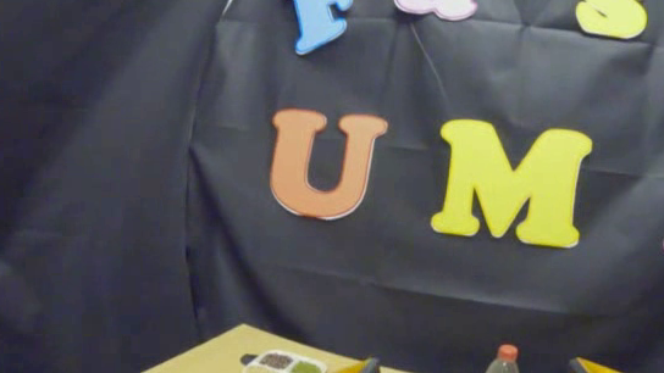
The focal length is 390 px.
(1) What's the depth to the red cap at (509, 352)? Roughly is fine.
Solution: 0.52 m
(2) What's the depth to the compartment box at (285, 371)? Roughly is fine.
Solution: 0.78 m
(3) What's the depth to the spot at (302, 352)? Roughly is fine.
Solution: 0.91 m
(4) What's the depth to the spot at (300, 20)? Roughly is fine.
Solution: 1.14 m
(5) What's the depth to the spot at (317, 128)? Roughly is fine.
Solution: 1.07 m
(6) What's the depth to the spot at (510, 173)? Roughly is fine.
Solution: 0.85 m
